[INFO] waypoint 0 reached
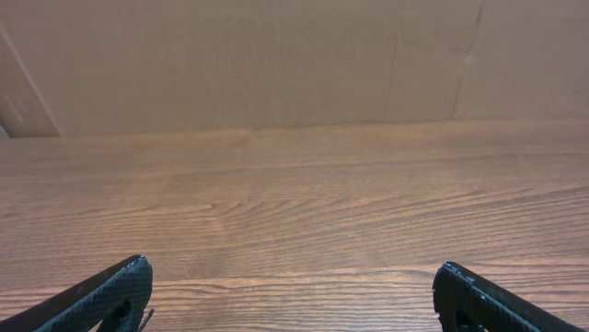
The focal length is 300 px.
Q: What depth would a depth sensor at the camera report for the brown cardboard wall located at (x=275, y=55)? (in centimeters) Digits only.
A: 53.8
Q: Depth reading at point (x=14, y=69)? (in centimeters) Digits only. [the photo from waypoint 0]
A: 52.6
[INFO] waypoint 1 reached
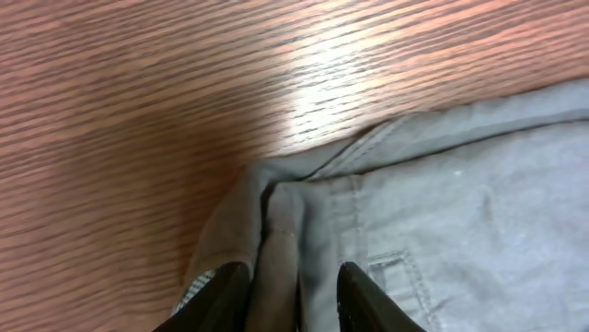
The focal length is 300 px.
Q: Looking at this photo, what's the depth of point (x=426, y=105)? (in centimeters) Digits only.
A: 13.8
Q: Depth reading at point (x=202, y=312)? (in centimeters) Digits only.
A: 6.1
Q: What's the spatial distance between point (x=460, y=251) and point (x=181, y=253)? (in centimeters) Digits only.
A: 14.0
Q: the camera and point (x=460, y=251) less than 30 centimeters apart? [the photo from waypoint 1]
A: Yes.
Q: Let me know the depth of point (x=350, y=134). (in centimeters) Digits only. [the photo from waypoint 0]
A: 57.6
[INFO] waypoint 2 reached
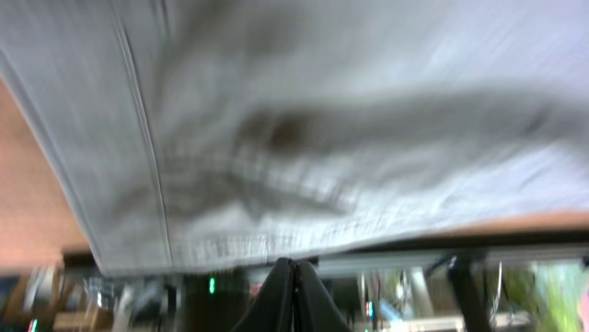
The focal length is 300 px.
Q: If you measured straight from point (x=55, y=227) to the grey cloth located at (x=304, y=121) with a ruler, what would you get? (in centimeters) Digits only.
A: 24.8
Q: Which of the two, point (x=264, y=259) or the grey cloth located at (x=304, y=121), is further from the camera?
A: point (x=264, y=259)
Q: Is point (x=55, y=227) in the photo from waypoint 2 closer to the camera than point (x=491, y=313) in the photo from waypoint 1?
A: No.
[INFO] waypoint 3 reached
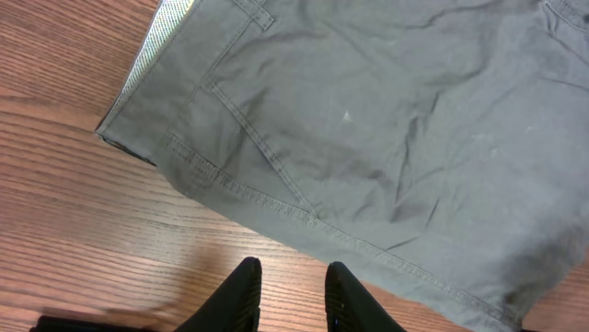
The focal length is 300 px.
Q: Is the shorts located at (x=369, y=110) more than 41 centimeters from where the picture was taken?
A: No.
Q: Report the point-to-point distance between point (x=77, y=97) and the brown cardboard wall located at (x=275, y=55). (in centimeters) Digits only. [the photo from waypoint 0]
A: 38.2
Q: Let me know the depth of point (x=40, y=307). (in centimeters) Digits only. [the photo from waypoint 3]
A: 27.8
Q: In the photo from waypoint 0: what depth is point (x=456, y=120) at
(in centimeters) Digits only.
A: 62.3
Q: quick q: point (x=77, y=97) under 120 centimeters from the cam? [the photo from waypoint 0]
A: Yes.
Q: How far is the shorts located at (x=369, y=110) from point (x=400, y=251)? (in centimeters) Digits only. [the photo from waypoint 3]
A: 14.9
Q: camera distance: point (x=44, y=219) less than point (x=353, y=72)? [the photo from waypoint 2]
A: No.
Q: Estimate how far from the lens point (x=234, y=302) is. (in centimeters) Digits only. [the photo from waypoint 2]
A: 28.0
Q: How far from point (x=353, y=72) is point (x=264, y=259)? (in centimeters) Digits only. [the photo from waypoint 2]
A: 18.9
